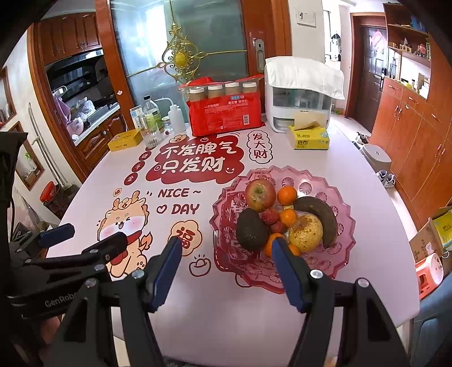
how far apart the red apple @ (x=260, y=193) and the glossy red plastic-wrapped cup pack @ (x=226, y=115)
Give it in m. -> Straight line: 0.411 m.
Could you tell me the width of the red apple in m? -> Around 0.060 m across.
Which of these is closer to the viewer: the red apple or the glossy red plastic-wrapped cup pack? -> The red apple.
